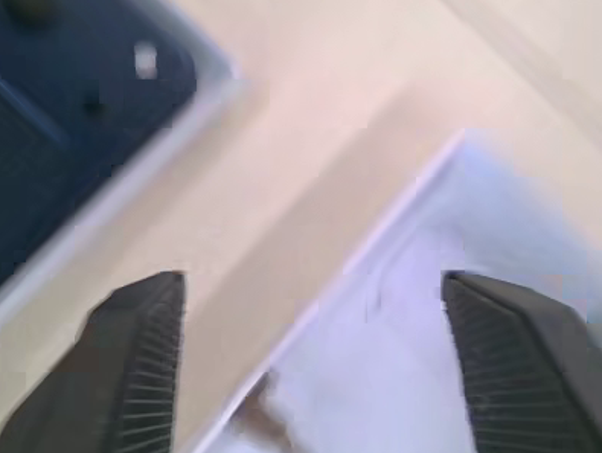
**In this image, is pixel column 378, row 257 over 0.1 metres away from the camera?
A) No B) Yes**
B) Yes

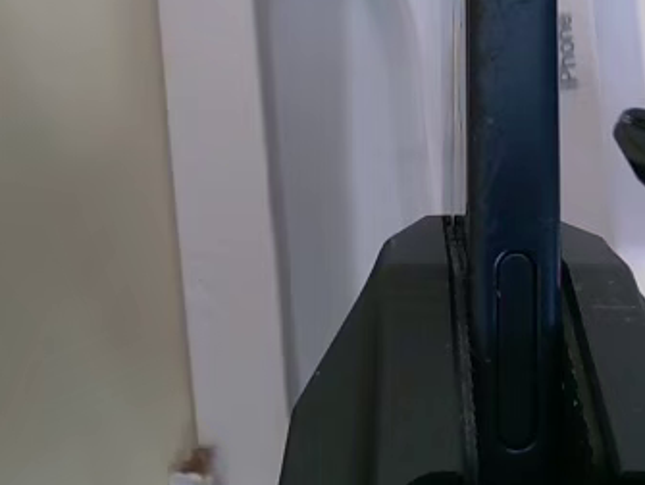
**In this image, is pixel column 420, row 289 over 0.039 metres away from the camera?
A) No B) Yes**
B) Yes

